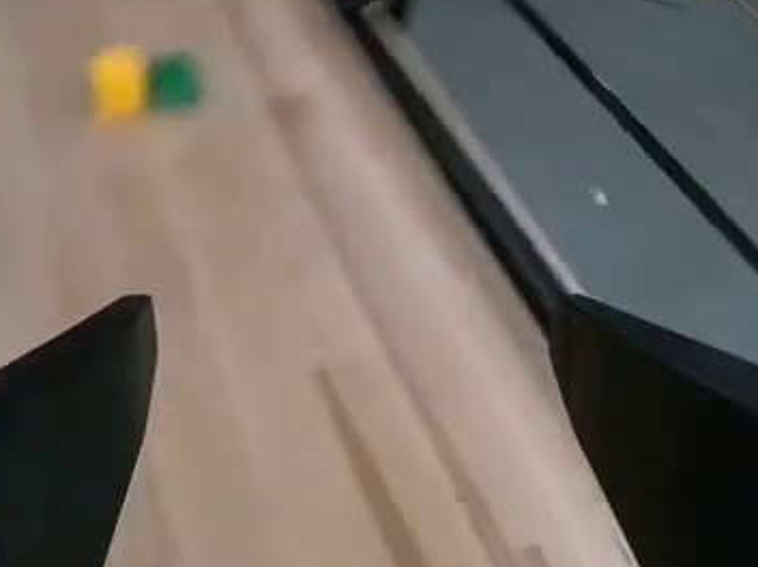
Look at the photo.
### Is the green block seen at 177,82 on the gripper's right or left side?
Left

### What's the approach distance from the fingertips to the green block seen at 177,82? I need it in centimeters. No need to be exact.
39cm

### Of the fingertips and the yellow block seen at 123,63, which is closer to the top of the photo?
The yellow block seen at 123,63

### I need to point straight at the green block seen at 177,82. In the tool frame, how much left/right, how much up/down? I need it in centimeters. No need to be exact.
Left: 9cm and down: 4cm

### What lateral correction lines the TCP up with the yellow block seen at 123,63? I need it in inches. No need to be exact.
Left: 5in

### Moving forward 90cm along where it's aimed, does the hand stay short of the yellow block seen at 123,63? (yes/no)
No

